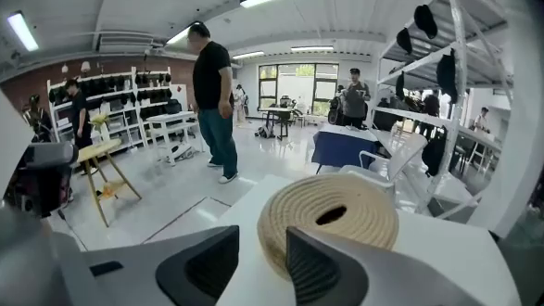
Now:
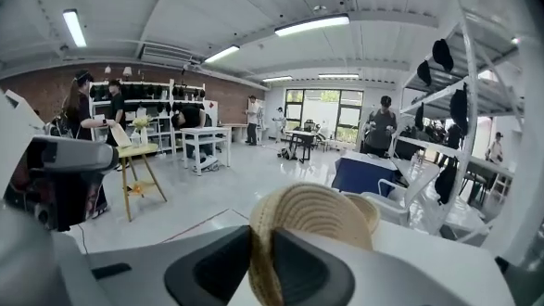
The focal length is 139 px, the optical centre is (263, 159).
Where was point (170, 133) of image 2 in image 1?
[138, 125]
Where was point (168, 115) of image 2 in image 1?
[133, 106]
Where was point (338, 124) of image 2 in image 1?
[315, 99]
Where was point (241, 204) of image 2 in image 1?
[219, 190]
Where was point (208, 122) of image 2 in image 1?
[178, 108]
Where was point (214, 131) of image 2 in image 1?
[184, 116]
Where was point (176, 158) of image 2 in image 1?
[149, 150]
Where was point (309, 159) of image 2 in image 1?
[287, 135]
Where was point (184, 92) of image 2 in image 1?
[148, 78]
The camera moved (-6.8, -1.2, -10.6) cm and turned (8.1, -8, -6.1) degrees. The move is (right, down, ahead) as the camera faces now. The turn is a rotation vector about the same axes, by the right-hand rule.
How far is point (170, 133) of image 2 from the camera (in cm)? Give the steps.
Match in image 1: (138, 125)
Lens distortion: too large to triangulate
Estimated depth: about 345.8 cm
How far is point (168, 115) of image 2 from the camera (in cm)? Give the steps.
Match in image 1: (133, 106)
Lens distortion: too large to triangulate
Estimated depth: about 330.5 cm
